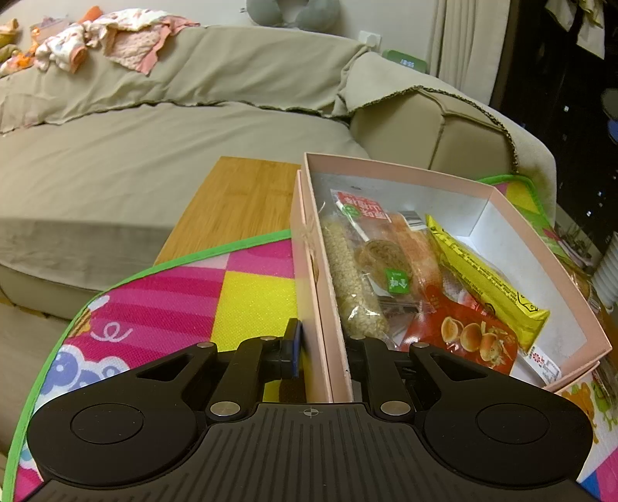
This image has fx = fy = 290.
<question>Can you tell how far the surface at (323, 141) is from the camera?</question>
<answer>Around 61.0cm.</answer>
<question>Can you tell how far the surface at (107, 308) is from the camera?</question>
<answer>Around 14.8cm.</answer>
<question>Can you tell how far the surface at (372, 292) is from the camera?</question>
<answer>Around 14.8cm.</answer>
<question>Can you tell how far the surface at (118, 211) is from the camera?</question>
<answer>Around 36.9cm.</answer>
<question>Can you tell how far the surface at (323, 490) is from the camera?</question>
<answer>Around 3.4cm.</answer>
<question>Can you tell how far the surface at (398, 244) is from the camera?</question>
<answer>Around 18.3cm.</answer>
